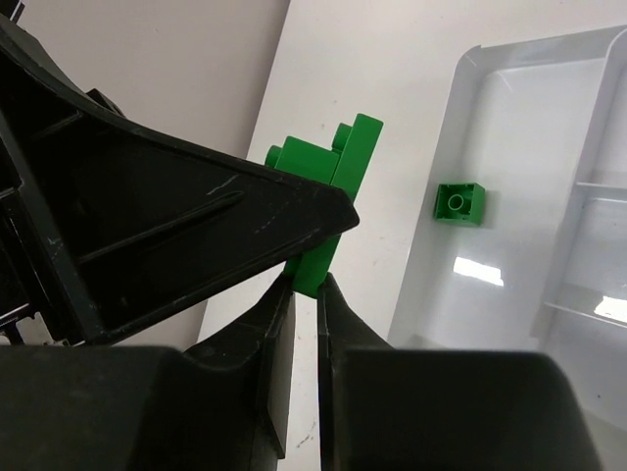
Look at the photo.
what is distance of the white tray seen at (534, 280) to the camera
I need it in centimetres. 28.1 cm
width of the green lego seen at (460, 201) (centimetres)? 3.7 cm
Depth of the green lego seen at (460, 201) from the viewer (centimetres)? 32.3 cm
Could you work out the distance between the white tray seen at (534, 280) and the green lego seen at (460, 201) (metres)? 0.084 m
